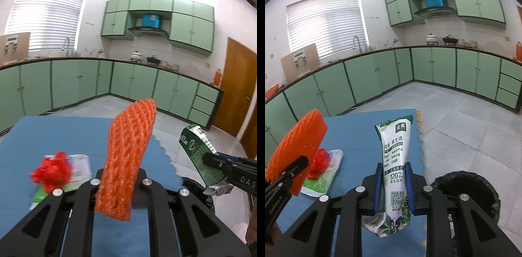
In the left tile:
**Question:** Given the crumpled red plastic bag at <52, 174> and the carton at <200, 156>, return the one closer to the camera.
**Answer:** The carton is closer to the camera.

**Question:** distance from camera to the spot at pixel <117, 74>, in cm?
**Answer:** It's about 232.9 centimeters away.

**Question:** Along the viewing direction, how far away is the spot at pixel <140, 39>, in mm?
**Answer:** About 2260 millimeters.

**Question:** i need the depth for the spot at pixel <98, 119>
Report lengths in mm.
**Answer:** The spot at pixel <98, 119> sits about 486 millimeters away.

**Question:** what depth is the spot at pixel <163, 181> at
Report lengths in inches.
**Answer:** I'd estimate 10.4 inches.

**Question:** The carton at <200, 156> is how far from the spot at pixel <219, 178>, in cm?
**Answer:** I'd say 4.8 centimeters.

